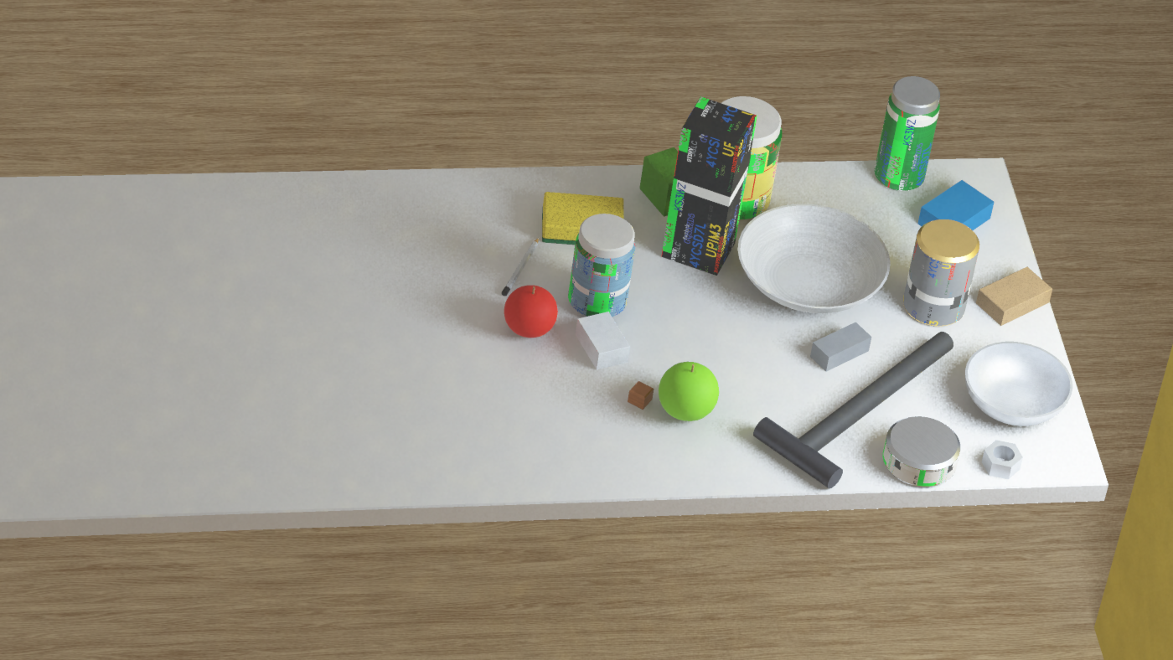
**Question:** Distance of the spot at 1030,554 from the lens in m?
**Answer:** About 5.94 m

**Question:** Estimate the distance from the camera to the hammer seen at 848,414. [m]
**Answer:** About 4.79 m

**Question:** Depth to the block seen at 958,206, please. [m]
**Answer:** About 5.06 m

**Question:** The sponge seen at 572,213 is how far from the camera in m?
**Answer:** About 4.98 m

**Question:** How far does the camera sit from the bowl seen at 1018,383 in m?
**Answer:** About 4.88 m

